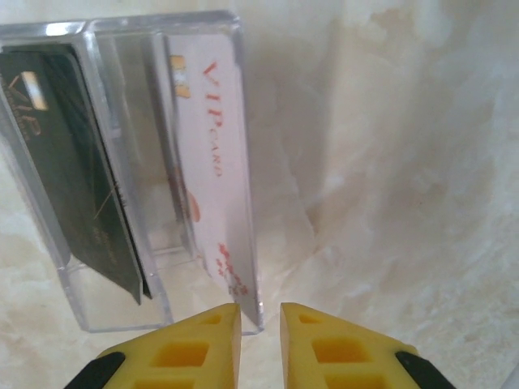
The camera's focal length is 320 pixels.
how far do I still have to push forward to be even with the black credit card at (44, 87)
Measure in inches.
=> 1.0 inches.
What's the lateral misalignment of the black credit card relative to the jaws in inches?
=> Left: 2.4 inches.
Which direction, up or down in its own view, must the hand go to point right at the black credit card?
=> Up.
